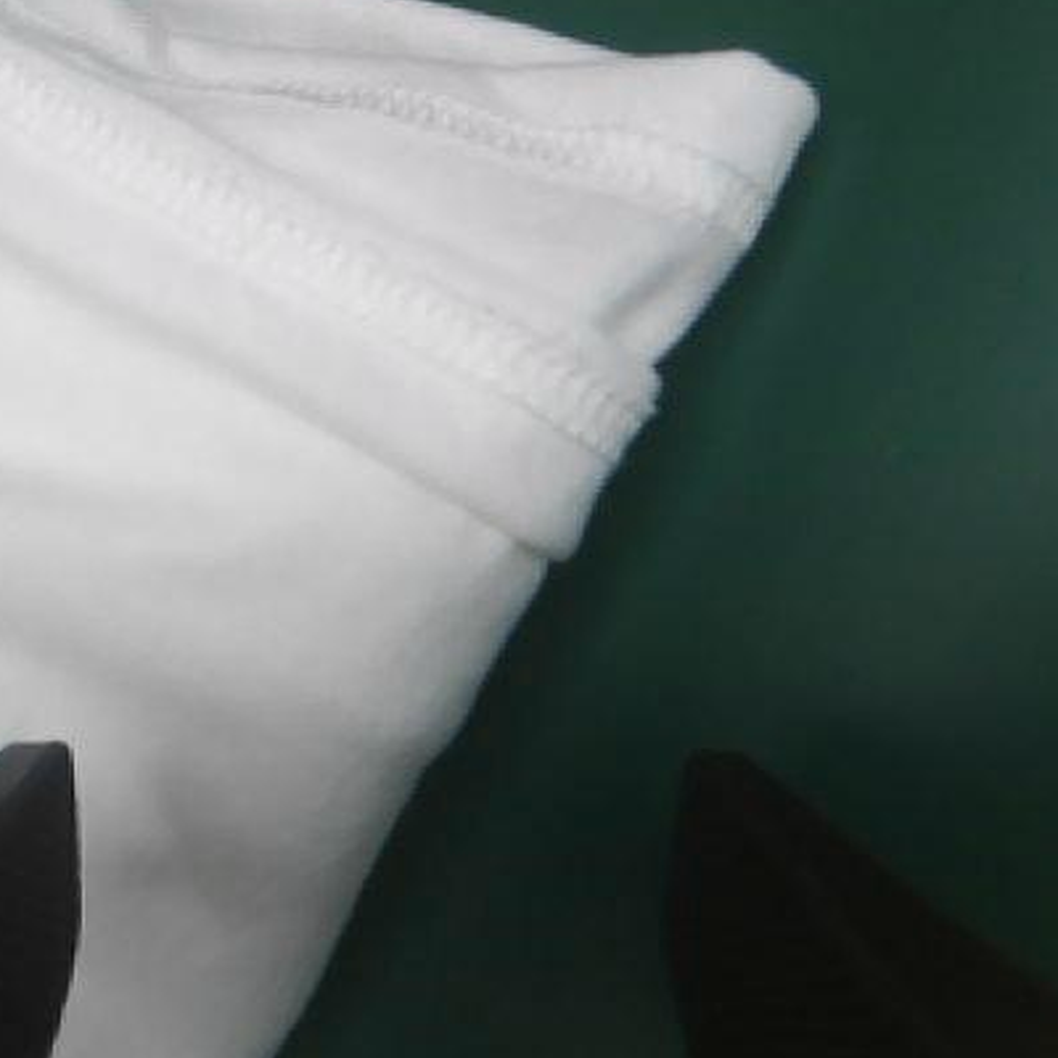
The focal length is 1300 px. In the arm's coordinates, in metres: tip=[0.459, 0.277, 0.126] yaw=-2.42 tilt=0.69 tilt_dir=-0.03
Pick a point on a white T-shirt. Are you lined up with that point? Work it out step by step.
White T-shirt: at (112, 353)
Going straight down, the gripper lands at: (525, 799)
Gap right in the picture ≈ -0.044 m
Gap up in the picture ≈ 0.052 m
Picture right, in the arm's axes = (cos(yaw), sin(yaw)) = (cos(-2.42), sin(-2.42)) = (-0.751, -0.661)
Picture up, in the arm's axes = (-sin(yaw), cos(yaw)) = (0.661, -0.751)
Move = gap right * picture right + gap up * picture up = -0.044 * (-0.751, -0.661) + 0.052 * (0.661, -0.751) = (0.067, -0.010) m
New position = tip + move = (0.459, 0.277) + (0.067, -0.010) = (0.526, 0.267) m
Length of the move = sqrt(0.067^2 + (-0.010)^2) = 0.068 m
Lined up (within 0.02 m)? 0.068 >= 0.02, so no
